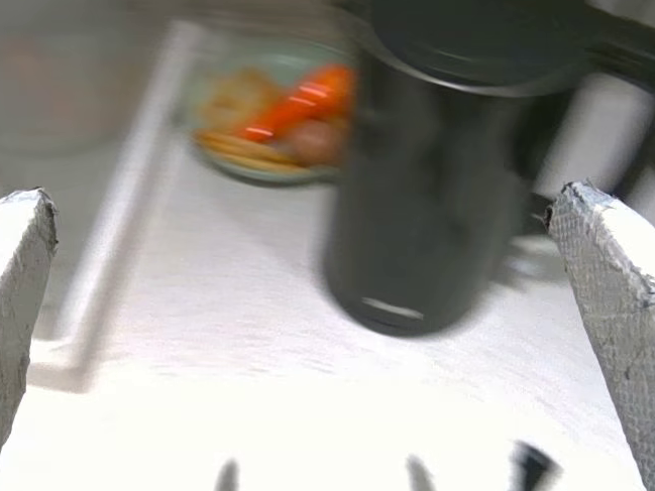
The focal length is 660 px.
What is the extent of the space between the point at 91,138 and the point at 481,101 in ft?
0.986

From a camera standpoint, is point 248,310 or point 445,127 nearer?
point 445,127

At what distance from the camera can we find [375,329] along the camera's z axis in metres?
0.505

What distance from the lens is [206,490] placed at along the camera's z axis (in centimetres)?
42.5

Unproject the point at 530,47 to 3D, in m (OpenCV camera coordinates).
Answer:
(0.102, -0.100, 0.345)

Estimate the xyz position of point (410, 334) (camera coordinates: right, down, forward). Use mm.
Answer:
(60, 66, 497)

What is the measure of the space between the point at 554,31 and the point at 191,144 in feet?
1.154

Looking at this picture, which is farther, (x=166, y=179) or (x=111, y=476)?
(x=166, y=179)

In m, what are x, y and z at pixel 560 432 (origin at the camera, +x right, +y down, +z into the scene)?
(0.160, 0.130, 0.477)

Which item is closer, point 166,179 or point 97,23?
point 97,23

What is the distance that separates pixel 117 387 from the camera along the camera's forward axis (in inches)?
18.16

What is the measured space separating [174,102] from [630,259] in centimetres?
54.3

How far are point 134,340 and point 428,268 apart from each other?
0.227 meters

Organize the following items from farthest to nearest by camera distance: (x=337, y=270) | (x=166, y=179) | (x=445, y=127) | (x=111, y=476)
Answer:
(x=166, y=179) → (x=337, y=270) → (x=111, y=476) → (x=445, y=127)

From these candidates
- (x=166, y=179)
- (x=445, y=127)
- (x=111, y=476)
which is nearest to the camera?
(x=445, y=127)

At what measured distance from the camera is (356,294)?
1.586ft

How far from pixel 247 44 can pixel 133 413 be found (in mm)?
394

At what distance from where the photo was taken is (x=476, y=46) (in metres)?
0.340

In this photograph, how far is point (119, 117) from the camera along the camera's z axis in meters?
0.540

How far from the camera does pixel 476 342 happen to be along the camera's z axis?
0.515 metres

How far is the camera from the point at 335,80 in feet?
1.962

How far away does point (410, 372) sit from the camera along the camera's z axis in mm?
493

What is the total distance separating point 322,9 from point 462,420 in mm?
397
